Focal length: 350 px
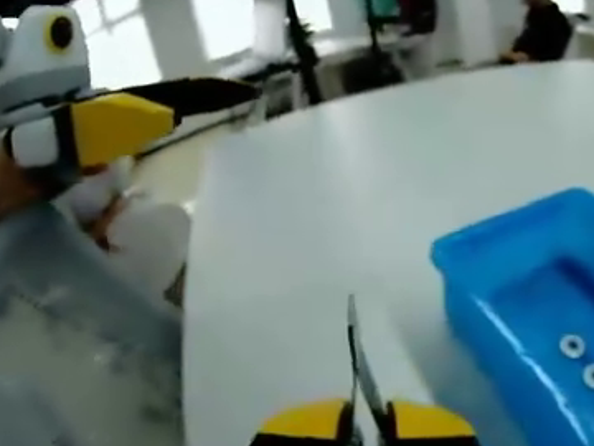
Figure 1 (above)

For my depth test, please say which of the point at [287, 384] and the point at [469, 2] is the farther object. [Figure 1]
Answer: The point at [469, 2]
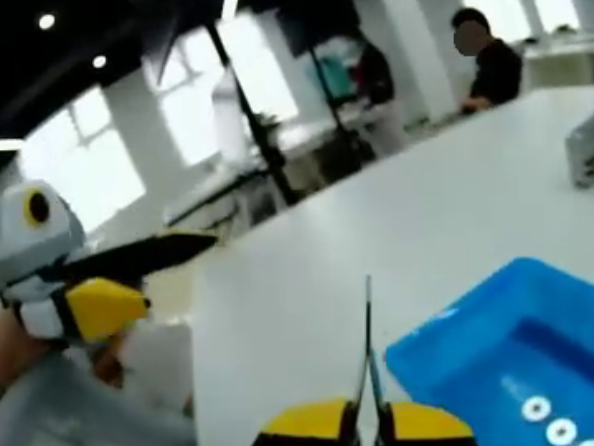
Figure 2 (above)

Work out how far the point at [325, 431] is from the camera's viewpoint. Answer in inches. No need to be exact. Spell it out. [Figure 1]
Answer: Three inches
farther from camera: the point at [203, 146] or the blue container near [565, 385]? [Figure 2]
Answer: The point at [203, 146]
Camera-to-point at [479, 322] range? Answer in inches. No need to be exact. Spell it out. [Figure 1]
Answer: Five inches
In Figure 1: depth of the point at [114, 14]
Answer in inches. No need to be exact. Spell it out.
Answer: One hundred twenty-seven inches
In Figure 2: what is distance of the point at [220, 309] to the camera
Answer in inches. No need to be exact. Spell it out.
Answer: Nineteen inches
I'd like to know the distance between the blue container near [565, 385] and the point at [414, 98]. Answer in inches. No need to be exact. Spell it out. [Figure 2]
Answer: One hundred eighty-two inches
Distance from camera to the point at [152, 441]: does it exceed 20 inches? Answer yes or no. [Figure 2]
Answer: No
